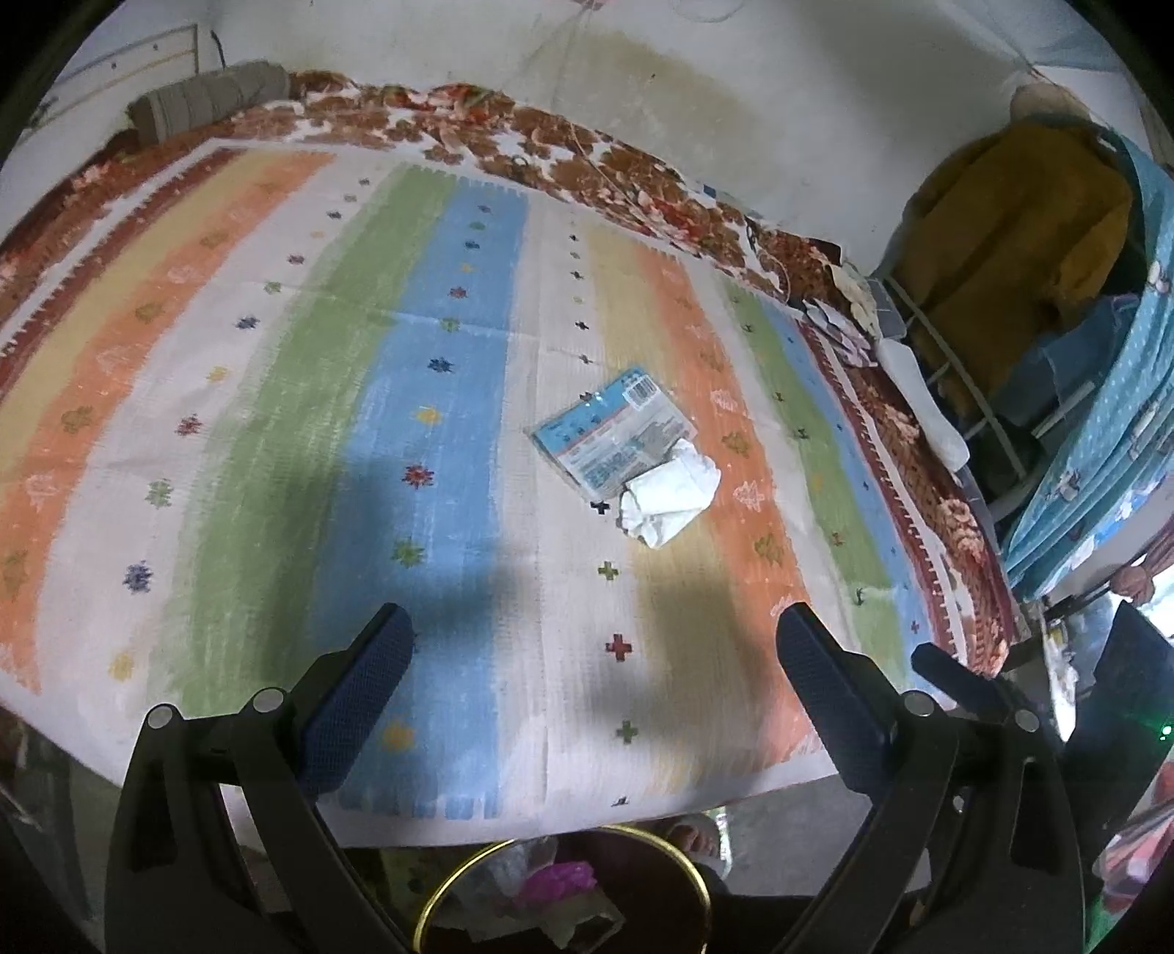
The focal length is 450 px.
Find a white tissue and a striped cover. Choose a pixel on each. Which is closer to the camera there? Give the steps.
White tissue: at (658, 505), depth: about 37.8 cm
Striped cover: at (275, 395), depth: about 27.8 cm
Compare the depths: 27.8 < 37.8
Closer to the camera: striped cover
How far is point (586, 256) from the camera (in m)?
0.60
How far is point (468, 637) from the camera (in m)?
0.26
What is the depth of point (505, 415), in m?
0.37
